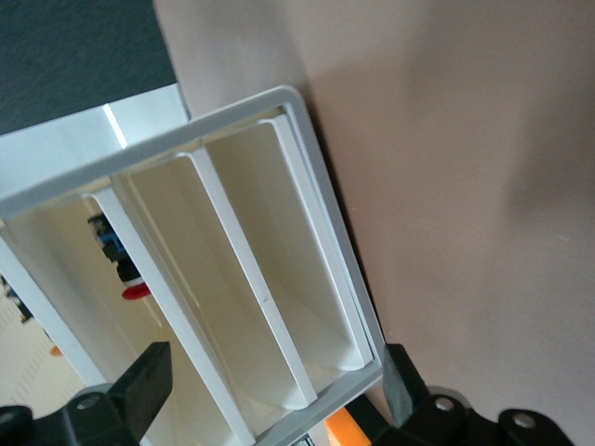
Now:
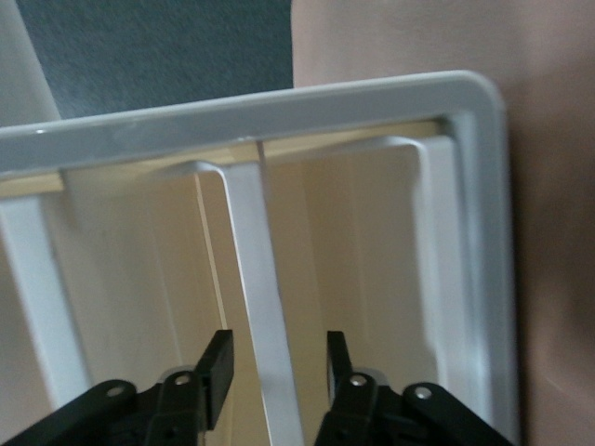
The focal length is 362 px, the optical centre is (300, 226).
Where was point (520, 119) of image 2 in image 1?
[311, 99]
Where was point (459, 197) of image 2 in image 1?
[295, 140]
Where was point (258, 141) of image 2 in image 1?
[202, 137]
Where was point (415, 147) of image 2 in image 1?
[270, 123]
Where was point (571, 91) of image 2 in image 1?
[322, 89]
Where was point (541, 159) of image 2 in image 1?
[322, 116]
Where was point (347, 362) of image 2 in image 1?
on the gripper
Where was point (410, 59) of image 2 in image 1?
[259, 65]
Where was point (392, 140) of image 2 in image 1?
[259, 121]
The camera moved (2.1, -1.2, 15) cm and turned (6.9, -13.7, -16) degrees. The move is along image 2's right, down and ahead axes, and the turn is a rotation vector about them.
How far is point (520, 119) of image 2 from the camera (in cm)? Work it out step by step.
In image 1: (311, 99)
Lens distortion: small
With the camera's turn undone = (311, 99) rotated by (-6.9, 13.7, 16) degrees = (427, 161)
Disparity in x = 427 − 520 = -93 px
Pixels from centre = 427 − 300 = 127 px
Depth = (focal length × move right − pixels from centre × move ahead) / disparity = (362 × 2.1 − 127 × 15) / (-93) = (760.2 − 1905) / (-93) = -1144.8 / (-93) = 12.3 cm
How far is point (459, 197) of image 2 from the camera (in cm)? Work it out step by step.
In image 1: (295, 140)
Lens distortion: small
With the camera's turn undone = (295, 140) rotated by (-6.9, 13.7, 16) degrees = (400, 197)
Disparity in x = 400 − 459 = -59 px
Pixels from centre = 400 − 300 = 100 px
Depth = (focal length × move right − pixels from centre × move ahead) / disparity = (362 × 2.1 − 100 × 15) / (-59) = (760.2 − 1500) / (-59) = -739.8 / (-59) = 12.5 cm
